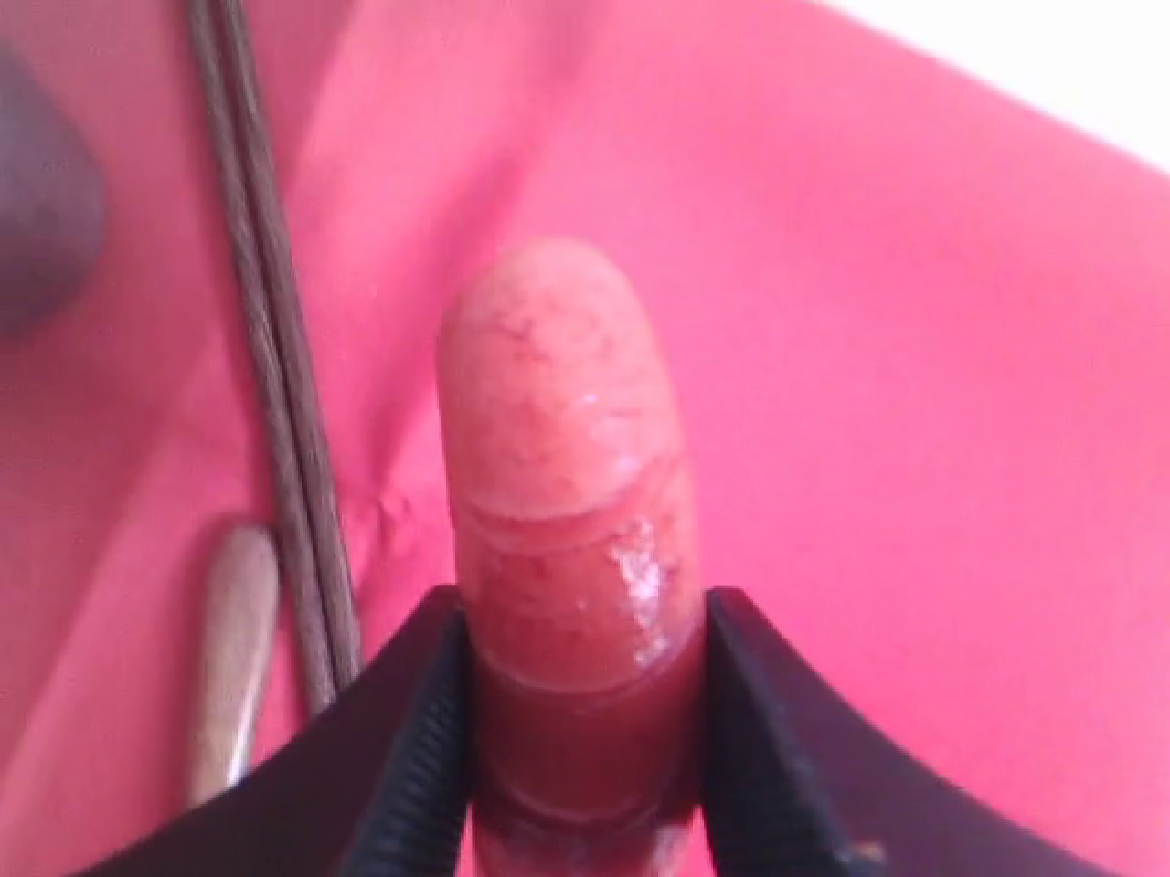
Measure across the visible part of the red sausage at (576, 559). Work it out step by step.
Physical size ≈ 2.6 cm
Edge pixels: (457, 569), (695, 550)
Size in pixels = √((695 - 457)² + (569 - 550)²) = 239 px
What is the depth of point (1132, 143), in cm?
21.5
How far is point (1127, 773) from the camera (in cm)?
20.5
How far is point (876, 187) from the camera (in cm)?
20.6
